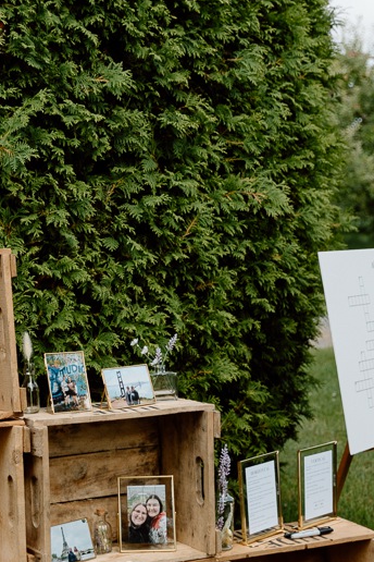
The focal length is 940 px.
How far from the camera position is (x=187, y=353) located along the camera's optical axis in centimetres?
396

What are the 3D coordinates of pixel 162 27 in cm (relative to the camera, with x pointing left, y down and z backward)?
(10, -102, -386)

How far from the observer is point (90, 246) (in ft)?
12.0

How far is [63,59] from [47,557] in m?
1.81

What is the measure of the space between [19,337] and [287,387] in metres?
1.47

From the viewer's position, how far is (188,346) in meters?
3.95

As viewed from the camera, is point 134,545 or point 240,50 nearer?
point 134,545

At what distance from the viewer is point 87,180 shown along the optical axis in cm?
366

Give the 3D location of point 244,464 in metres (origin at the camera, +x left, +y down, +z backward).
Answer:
(-0.22, 0.70, -3.63)

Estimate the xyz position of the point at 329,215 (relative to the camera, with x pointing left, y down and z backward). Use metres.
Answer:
(-0.65, -0.30, -4.39)

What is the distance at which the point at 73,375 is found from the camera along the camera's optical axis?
3378mm

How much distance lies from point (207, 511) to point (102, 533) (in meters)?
0.39

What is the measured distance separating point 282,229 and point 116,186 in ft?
2.80

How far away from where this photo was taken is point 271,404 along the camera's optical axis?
433 centimetres

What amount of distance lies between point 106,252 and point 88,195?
252 millimetres

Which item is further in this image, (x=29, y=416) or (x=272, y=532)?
(x=272, y=532)

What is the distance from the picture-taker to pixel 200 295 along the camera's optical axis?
4010 mm

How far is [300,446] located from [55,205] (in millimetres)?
4115

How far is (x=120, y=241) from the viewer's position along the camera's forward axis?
12.3 ft

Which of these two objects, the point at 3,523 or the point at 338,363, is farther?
the point at 338,363

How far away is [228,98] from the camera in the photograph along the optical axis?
4089 mm
